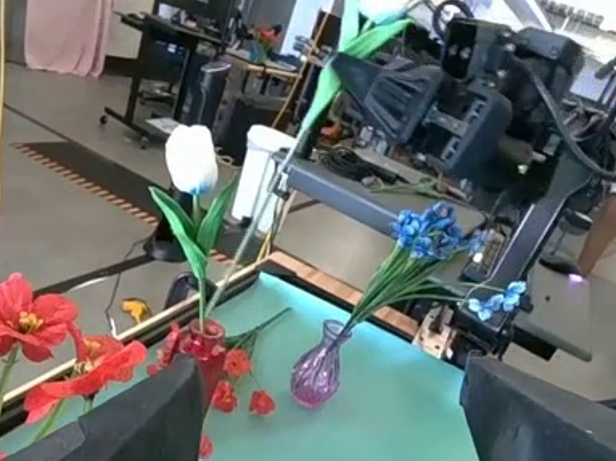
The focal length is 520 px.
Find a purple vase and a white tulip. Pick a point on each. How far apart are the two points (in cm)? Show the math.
Purple vase: at (316, 368), depth ≈ 63.1 cm
White tulip: at (192, 161), depth ≈ 34.0 cm
Gap across the image ≈ 20.4 cm
Depth gap = 63.1 − 34.0 = 29.1 cm
Total distance = √(gap across the image² + depth gap²) = √(20.4² + 29.1²) = 35.5 cm
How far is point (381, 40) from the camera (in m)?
0.424
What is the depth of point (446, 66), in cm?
42.3
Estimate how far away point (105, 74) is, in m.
5.515
